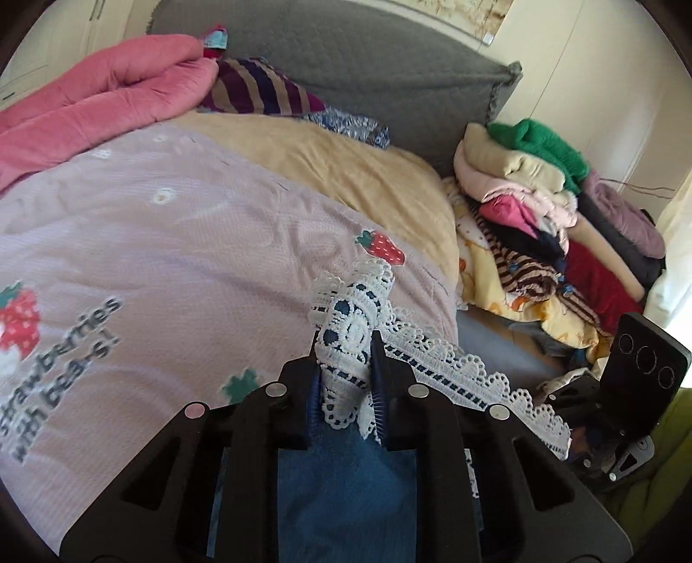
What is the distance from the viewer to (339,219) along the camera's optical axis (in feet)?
1.221

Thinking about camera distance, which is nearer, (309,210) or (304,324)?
(304,324)

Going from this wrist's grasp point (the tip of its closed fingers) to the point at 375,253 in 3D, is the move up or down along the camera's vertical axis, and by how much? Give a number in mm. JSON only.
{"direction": "up", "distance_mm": 65}

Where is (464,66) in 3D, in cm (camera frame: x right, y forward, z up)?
(47.5, 72.8, 83.4)

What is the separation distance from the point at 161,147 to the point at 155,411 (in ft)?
1.448

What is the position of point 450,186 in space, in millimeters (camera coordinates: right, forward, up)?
(388, 884, 331)

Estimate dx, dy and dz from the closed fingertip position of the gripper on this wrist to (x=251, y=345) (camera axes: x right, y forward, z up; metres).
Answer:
(-0.076, 0.073, -0.022)

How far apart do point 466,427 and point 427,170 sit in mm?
941

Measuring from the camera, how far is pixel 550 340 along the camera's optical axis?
0.661 meters

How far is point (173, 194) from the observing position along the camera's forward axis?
0.919ft

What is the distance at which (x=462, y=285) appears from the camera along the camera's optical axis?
0.634m

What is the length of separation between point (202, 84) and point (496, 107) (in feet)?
3.602

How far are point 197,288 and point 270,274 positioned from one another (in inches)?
2.93

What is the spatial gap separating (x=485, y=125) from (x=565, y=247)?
0.624m

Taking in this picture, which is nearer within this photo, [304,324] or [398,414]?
[398,414]

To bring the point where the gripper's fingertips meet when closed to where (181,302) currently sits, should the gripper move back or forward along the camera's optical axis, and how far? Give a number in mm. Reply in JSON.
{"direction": "forward", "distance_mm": 71}

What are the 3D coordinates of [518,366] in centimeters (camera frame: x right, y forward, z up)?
(50.9, 62.9, -26.5)

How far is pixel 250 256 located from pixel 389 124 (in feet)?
3.078

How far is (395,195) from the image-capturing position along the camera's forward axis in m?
0.525

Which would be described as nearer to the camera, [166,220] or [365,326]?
[365,326]

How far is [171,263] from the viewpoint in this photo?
221mm

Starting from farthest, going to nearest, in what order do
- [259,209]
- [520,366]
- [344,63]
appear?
[344,63] → [520,366] → [259,209]

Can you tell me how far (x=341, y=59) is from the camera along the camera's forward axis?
82.9cm

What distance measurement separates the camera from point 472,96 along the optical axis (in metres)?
0.799

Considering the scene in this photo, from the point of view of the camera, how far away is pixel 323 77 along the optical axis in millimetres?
880

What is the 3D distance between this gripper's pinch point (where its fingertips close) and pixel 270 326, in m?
0.111

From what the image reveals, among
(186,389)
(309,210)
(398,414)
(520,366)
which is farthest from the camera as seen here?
(520,366)
